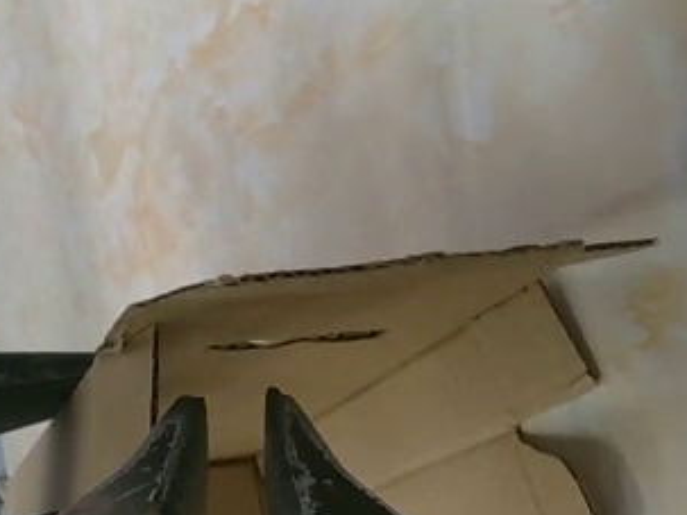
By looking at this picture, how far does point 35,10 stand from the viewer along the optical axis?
16.15 inches

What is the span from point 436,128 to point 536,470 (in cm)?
7.5

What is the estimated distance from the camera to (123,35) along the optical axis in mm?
328

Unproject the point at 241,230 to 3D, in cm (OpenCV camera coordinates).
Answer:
(-3.2, -0.8, 27.6)

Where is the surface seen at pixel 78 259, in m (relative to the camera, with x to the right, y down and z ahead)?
(-0.128, 0.001, 0.419)

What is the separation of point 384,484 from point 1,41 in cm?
35.5

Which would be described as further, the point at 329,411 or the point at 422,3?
the point at 329,411

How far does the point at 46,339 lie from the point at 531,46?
1.288 feet

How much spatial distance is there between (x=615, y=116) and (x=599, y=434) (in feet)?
0.193

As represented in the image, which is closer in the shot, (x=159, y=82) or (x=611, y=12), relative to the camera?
(x=611, y=12)

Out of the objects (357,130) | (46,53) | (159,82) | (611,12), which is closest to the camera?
(611,12)

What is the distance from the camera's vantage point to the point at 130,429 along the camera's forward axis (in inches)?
5.73

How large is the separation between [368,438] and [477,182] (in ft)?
0.255

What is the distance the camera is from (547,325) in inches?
6.92

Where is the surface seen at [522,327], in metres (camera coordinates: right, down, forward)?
(0.035, 0.014, 0.182)

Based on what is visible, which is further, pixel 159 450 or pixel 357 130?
pixel 357 130

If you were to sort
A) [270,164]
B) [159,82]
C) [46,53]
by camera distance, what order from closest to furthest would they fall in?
[270,164] < [159,82] < [46,53]

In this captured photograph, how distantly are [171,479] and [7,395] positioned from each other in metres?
0.077

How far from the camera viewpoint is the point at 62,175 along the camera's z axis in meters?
0.417

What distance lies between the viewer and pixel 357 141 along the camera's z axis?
0.219m

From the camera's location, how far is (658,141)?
151 millimetres

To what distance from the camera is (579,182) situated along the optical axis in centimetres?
16.6

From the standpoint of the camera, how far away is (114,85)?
34.2 centimetres
